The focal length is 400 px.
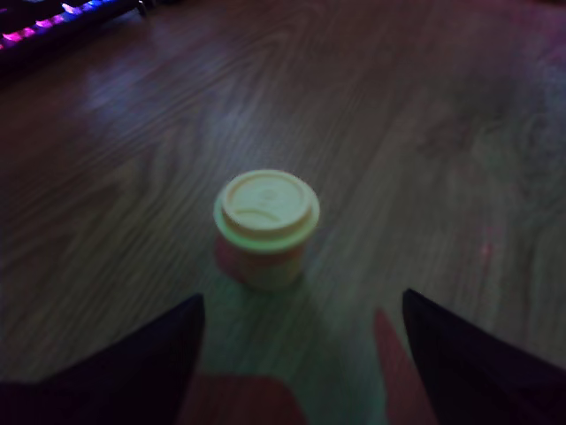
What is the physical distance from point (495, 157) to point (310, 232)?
0.138m

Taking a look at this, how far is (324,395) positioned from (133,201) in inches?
4.82

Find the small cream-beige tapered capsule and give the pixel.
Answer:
(265,228)

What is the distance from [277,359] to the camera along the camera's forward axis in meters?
0.141

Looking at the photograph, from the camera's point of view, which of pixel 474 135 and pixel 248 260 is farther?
pixel 474 135

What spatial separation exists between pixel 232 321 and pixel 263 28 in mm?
252

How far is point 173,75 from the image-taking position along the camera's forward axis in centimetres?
26.8

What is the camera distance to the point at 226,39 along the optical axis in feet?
1.000

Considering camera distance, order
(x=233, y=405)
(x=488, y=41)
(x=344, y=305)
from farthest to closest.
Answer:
(x=488, y=41) > (x=344, y=305) > (x=233, y=405)

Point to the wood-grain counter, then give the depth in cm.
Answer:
(424, 134), 22.9 cm

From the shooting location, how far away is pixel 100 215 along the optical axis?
0.185 meters

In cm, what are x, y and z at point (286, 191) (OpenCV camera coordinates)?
(0.0, -0.8, 13.8)

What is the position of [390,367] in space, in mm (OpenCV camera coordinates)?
(36, 53, 139)

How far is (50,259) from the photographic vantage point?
16.8cm

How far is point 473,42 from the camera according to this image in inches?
11.98

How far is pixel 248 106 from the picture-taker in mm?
245

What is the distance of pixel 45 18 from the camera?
0.263 meters

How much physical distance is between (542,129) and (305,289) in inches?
6.98

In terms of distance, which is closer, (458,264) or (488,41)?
(458,264)
